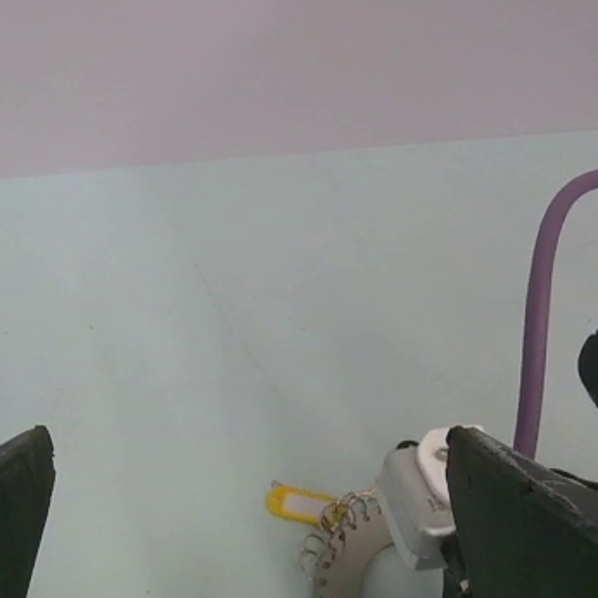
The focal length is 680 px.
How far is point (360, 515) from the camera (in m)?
0.45
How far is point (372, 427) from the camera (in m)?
0.50
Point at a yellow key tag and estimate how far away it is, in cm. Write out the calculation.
Location: (292, 503)
Opposite edges: (266, 497), (323, 510)
Apparent span = √((323 − 266)² + (510 − 497)²) = 58 px
True span ≈ 3.9 cm
Distance = focal length × true span / apparent span = 680 × 3.9 / 58 = 45.7 cm
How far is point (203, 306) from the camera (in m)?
0.58
